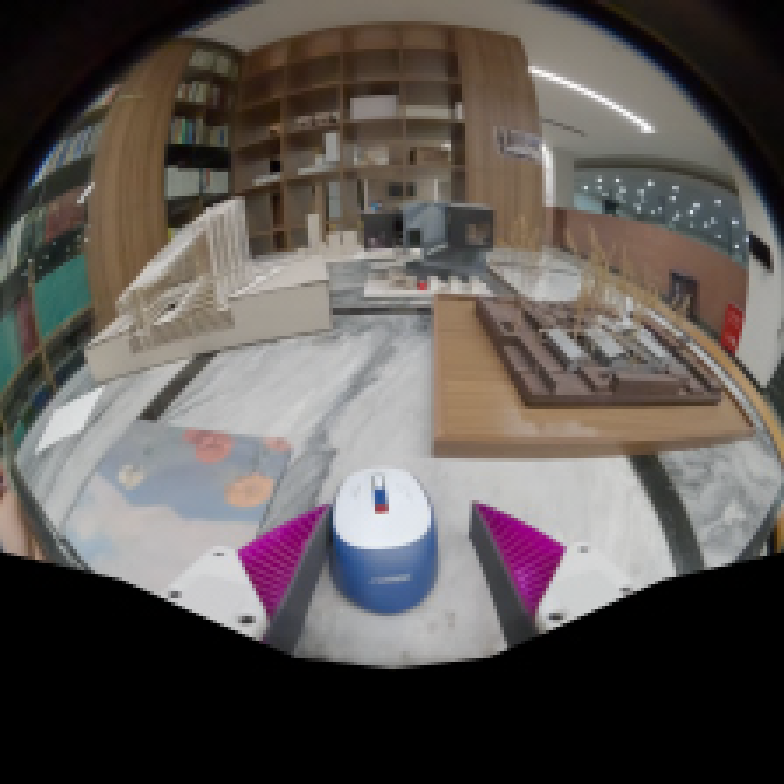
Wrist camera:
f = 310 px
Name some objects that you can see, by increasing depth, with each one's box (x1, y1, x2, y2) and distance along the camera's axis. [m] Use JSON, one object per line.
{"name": "blue and white computer mouse", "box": [329, 469, 438, 612], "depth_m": 0.129}
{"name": "wooden board", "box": [434, 298, 752, 458], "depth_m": 0.303}
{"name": "brown architectural model", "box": [476, 298, 721, 406], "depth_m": 0.351}
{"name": "white architectural model", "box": [84, 200, 332, 382], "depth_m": 0.414}
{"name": "white architectural model", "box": [364, 262, 494, 301], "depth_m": 0.677}
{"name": "book", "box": [164, 168, 203, 200], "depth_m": 1.492}
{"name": "book", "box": [203, 168, 228, 192], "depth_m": 1.919}

